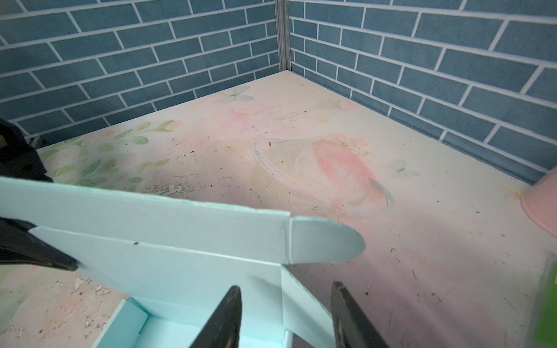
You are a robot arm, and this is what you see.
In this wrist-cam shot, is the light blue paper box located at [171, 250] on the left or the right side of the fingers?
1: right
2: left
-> 2
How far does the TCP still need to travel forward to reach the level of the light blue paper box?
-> 1.7 cm
